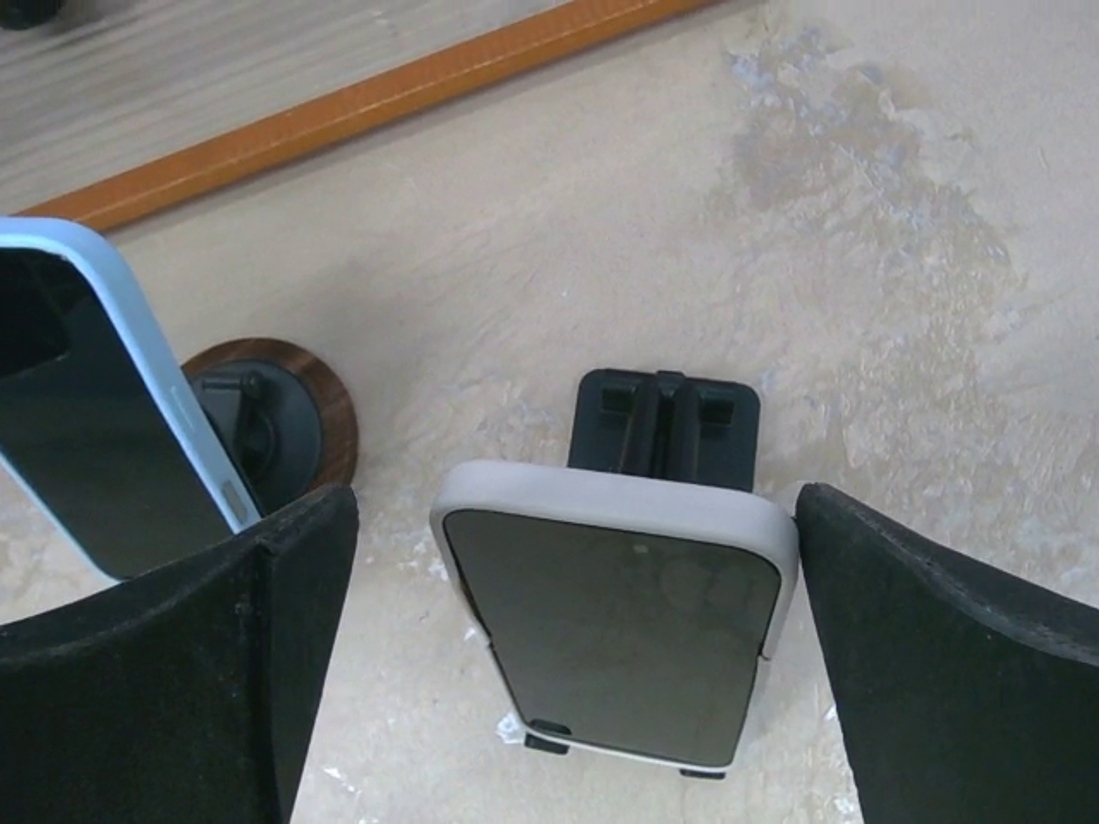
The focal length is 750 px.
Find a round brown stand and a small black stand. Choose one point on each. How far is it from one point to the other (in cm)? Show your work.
Round brown stand: at (303, 399), depth ≈ 29.9 cm
Small black stand: at (663, 421), depth ≈ 26.1 cm
Gap in the image plane ≈ 14.1 cm
Depth gap = 29.9 − 26.1 = 3.8 cm
Total distance = √(gap in the image plane² + depth gap²) = √(14.1² + 3.8²) = 14.6 cm
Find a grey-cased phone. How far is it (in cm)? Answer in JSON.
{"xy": [619, 632], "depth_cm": 16.7}
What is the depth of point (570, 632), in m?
0.171
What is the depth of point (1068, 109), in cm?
30.7
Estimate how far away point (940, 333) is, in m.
0.291
